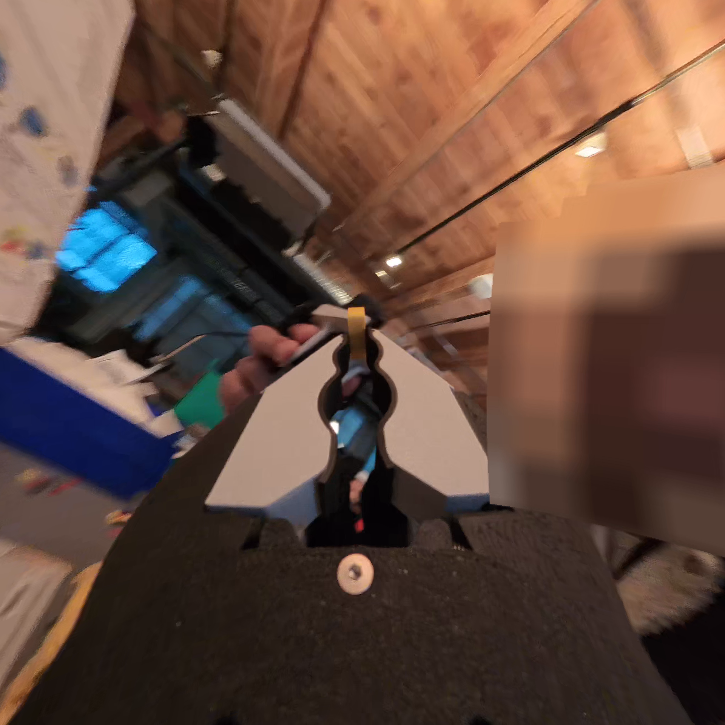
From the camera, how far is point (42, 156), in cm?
Approx. 29.1 centimeters.
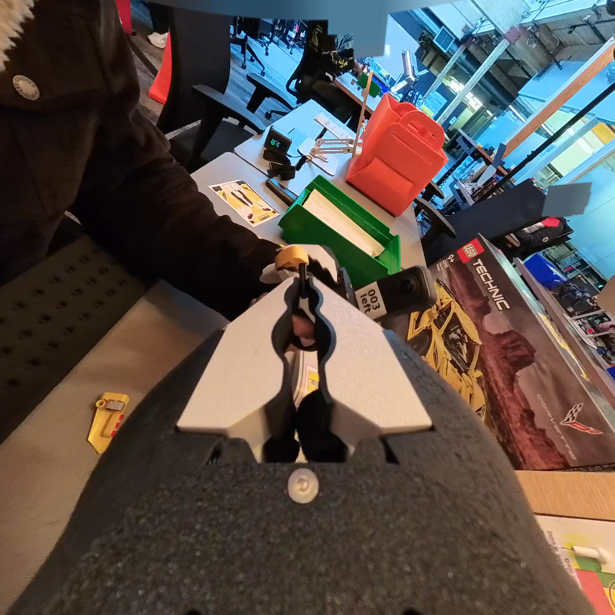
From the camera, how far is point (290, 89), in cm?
Approx. 288.5 centimeters.
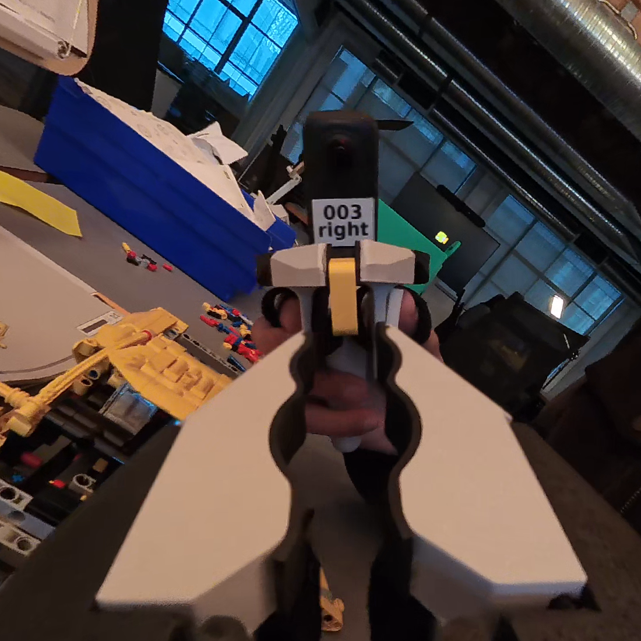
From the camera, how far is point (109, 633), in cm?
Approx. 5.7 centimeters.
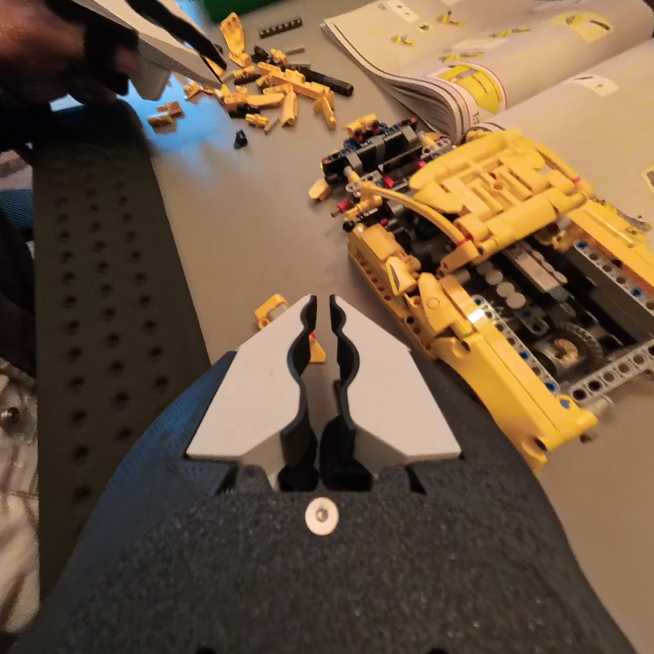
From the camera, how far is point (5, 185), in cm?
Approx. 147.0 centimeters.
